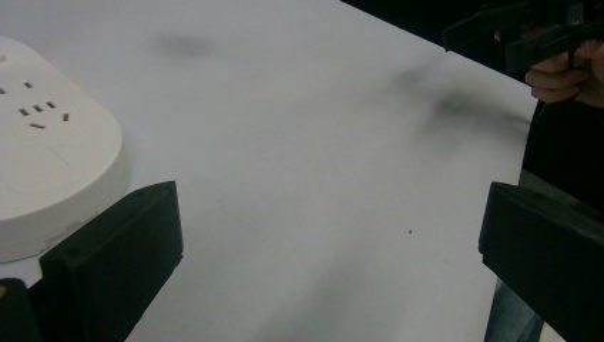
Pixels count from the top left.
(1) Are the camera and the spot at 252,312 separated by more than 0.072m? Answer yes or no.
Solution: yes
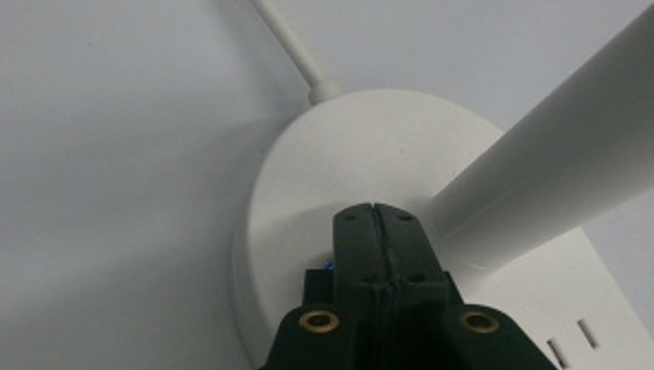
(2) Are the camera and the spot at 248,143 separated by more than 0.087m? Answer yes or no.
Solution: yes
